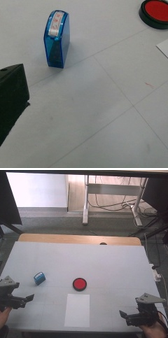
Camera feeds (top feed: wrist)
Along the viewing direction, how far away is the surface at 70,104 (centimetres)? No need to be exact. 19 centimetres, roughly.
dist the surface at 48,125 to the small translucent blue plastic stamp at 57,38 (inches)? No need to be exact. 4 inches or so.
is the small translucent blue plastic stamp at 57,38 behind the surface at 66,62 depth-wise no
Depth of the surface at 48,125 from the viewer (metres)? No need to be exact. Close to 0.17 metres.
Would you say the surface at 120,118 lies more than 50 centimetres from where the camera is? no
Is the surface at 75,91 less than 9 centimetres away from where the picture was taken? no
